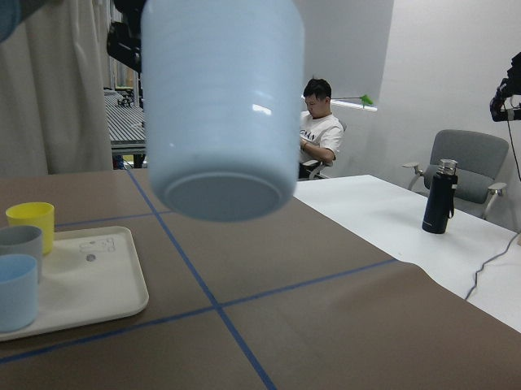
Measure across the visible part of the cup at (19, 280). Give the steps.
True size ≈ 10.3 cm
Opposite edges: (19, 253), (19, 328)
Apparent size = 328 − 253 = 75 px
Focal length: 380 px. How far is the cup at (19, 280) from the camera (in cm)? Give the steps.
Distance = focal length × true size ÷ apparent size = 380 × 10.3 ÷ 75 = 52.2 cm
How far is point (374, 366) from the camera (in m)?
0.494
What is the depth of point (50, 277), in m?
0.637
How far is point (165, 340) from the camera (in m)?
0.516
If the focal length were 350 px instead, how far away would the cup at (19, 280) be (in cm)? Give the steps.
Distance = focal length × true size ÷ apparent size = 350 × 10.3 ÷ 75 = 48.1 cm
